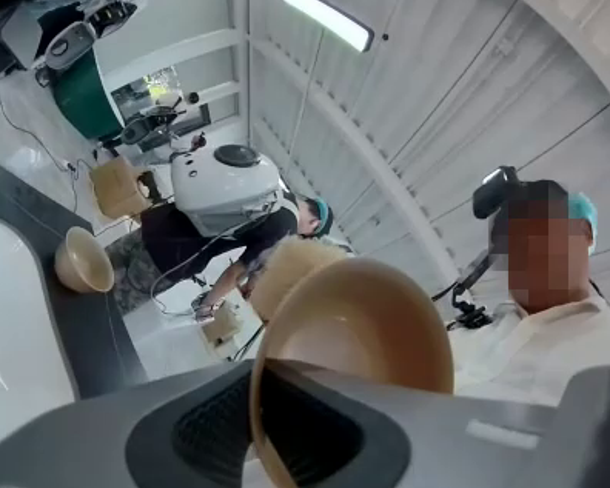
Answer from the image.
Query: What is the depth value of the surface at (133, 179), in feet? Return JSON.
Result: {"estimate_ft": 7}
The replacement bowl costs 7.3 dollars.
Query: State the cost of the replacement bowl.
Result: 7.3 dollars
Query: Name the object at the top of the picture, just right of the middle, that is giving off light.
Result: It is a long, white ceiling light.
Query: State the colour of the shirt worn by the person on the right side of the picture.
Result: White
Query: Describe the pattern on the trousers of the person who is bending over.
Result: The trousers have a camouflage pattern.
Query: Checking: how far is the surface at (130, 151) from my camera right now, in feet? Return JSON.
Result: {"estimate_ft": 10}
